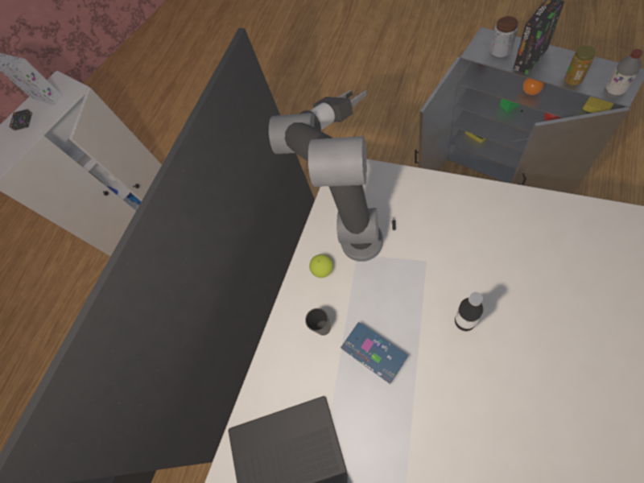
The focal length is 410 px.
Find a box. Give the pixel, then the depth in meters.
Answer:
(374,352), 1.174 meters

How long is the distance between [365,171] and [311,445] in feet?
2.463

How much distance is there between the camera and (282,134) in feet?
3.671

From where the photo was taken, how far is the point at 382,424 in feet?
3.694

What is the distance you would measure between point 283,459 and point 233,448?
151 mm

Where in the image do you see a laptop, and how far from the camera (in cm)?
(289,447), 113.6 cm

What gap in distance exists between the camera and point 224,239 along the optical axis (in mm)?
1295

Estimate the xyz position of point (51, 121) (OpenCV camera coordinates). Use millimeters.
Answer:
(-1194, -527, 1822)

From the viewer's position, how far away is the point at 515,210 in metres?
1.309

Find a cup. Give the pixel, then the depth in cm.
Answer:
(318, 321), 126.8 cm

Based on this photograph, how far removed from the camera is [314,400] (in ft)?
3.855

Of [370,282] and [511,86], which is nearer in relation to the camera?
[370,282]

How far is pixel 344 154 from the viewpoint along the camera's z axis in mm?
863

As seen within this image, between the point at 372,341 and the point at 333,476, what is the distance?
1.189ft

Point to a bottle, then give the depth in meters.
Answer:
[469,312], 1.046 meters

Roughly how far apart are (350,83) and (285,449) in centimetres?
228.4

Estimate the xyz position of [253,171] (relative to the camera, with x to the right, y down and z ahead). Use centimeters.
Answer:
(-22.5, -23.3, 136.8)

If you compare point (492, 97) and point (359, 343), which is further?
point (492, 97)

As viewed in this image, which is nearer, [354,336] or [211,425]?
[354,336]

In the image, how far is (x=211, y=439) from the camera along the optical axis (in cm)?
152.0

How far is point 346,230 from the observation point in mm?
1211
